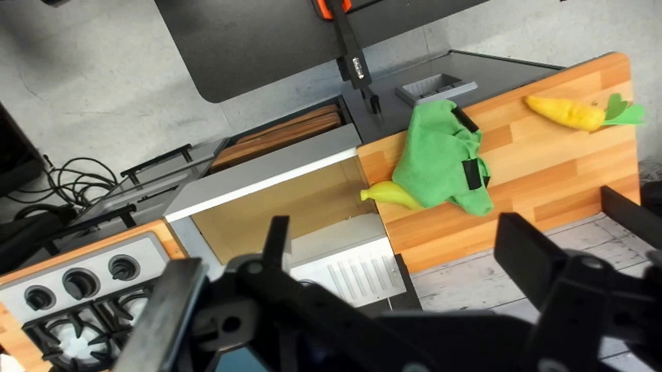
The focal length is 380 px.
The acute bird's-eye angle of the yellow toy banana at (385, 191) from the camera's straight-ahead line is 82 deg.
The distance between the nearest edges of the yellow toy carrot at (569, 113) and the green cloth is 6.9 centimetres.
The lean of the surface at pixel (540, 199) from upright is 90 deg.
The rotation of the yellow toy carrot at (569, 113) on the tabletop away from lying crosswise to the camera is 0 deg.
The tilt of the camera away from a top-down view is 22 deg.
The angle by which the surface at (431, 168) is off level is 14 deg.
